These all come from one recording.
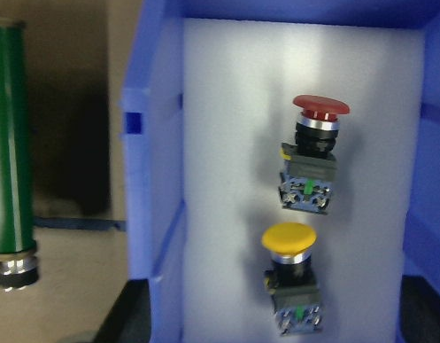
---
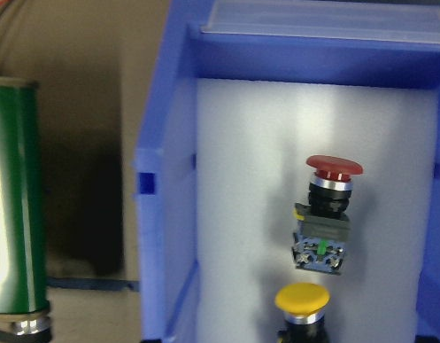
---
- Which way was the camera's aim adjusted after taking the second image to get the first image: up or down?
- down
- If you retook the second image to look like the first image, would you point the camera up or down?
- down
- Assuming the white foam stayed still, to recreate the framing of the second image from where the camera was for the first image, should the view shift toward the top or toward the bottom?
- toward the top
